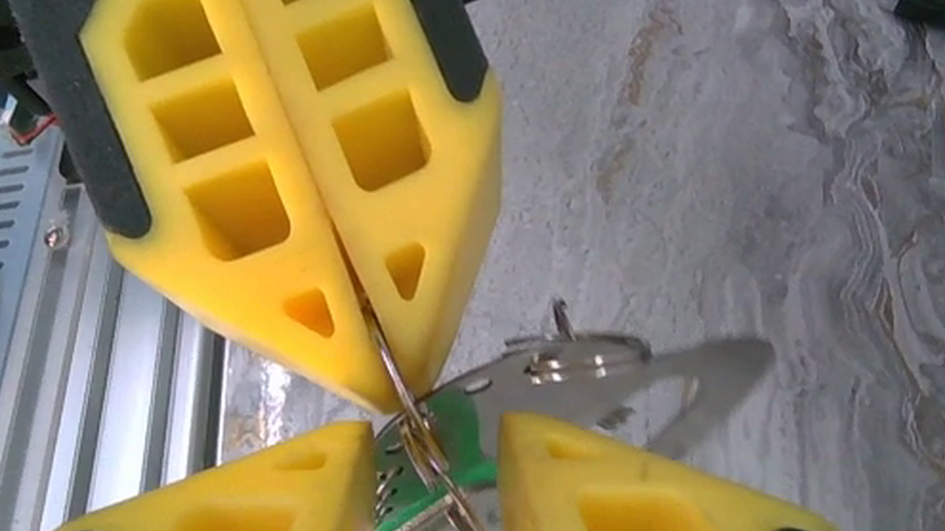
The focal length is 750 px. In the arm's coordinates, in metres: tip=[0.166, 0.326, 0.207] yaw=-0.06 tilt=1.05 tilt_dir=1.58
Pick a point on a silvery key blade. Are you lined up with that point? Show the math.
Silvery key blade: pixel (705, 381)
Where the gripper would land if lowered straight down: (438, 453)
Gap right in the picture ≈ 0.080 m
Gap up in the picture ≈ 0.067 m
Picture right, in the arm's axes = (cos(yaw), sin(yaw)) = (cos(-0.06), sin(-0.06)) = (0.998, -0.060)
Picture up, in the arm's axes = (-sin(yaw), cos(yaw)) = (0.060, 0.998)
Move = gap right · picture right + gap up · picture up = 0.080 · (0.998, -0.060) + 0.067 · (0.060, 0.998) = (0.084, 0.062) m
Target = tip + move = (0.166, 0.326) + (0.084, 0.062) = (0.250, 0.388) m
Distance to move = √(0.084² + 0.062²) = 0.104 m
Lined up (within 0.02 m)? 0.104 ≥ 0.02, so no
